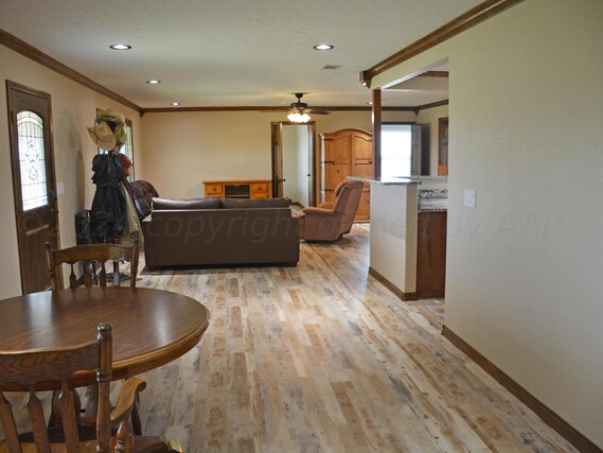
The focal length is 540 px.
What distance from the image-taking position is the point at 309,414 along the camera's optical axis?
9.20ft

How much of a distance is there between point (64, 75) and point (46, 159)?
3.41ft

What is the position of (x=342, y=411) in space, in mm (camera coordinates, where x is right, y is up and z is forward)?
(216, -968, 2840)

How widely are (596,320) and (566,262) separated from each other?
0.31 meters

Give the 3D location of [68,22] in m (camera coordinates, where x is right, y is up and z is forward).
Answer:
(-1.56, 1.36, 3.58)

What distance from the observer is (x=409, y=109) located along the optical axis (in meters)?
10.6

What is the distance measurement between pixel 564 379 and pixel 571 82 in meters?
1.38

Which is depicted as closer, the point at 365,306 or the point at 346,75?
the point at 365,306

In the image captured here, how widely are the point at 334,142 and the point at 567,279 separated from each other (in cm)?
772

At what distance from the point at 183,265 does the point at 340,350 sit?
3.19 meters

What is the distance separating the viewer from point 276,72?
5.94m

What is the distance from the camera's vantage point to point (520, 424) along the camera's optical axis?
269 centimetres

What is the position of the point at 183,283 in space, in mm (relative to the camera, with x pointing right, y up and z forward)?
(-1244, -605, 5676)

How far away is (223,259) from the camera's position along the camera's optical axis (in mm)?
6348

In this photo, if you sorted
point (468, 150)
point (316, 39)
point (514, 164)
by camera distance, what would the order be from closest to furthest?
point (514, 164), point (468, 150), point (316, 39)

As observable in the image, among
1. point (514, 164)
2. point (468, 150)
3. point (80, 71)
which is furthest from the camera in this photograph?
point (80, 71)

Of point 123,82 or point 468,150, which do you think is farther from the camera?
point 123,82

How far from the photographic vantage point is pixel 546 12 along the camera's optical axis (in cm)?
266

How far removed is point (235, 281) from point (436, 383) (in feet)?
9.85

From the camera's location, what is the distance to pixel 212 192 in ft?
33.5

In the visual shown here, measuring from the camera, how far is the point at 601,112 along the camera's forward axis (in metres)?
2.28

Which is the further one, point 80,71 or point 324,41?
point 80,71

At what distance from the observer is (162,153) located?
33.2 ft
